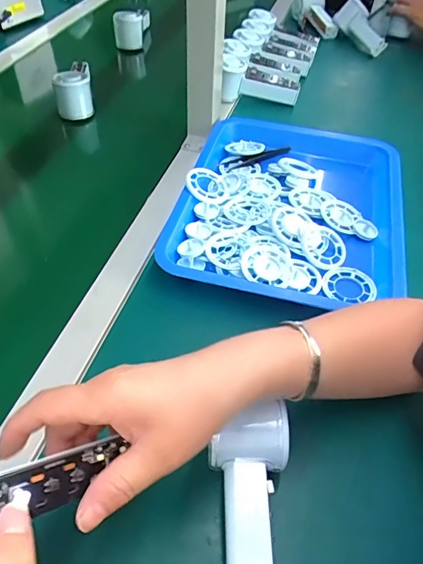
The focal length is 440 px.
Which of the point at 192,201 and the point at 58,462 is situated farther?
the point at 192,201

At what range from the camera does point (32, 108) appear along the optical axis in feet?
3.47

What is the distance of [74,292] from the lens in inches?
44.82

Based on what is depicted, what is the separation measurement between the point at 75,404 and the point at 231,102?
63.5 centimetres

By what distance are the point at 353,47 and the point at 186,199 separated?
630mm

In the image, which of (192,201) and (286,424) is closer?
(286,424)

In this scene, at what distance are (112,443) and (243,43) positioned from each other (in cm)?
72.5

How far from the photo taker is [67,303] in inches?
45.42

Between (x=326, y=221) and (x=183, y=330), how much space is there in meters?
0.22

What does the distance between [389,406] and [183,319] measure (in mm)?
217

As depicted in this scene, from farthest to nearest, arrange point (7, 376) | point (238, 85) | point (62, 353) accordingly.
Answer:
point (7, 376) → point (238, 85) → point (62, 353)

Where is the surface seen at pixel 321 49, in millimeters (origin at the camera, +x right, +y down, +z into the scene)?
(214, -452, 855)

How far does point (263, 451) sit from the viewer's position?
0.33m

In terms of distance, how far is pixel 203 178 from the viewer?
55.4 cm

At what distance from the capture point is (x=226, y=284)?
445 millimetres

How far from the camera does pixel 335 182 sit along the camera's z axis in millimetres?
668

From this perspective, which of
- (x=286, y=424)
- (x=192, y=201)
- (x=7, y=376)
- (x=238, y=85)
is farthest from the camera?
(x=7, y=376)

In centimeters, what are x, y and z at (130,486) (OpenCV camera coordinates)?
(-4.3, 10.9, 23.6)

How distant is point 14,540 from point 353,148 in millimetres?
616

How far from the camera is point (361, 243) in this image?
0.54 meters

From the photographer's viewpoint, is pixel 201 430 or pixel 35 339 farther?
pixel 35 339

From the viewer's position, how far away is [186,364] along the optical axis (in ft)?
0.89

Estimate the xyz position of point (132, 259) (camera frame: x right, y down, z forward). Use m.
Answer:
(-0.088, -0.026, 0.492)
